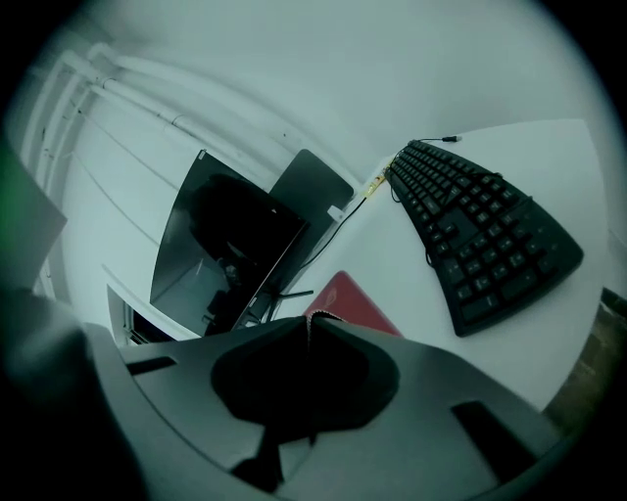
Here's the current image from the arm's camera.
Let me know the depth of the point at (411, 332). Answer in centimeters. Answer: About 15 centimeters.
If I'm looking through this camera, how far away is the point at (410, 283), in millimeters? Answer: About 187 millimeters.
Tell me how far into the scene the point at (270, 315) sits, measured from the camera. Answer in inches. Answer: About 21 inches.
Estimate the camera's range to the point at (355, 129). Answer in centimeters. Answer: About 53 centimeters.
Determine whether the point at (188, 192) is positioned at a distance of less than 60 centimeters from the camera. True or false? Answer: True.
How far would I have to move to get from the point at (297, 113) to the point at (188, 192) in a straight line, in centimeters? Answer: About 51 centimeters.
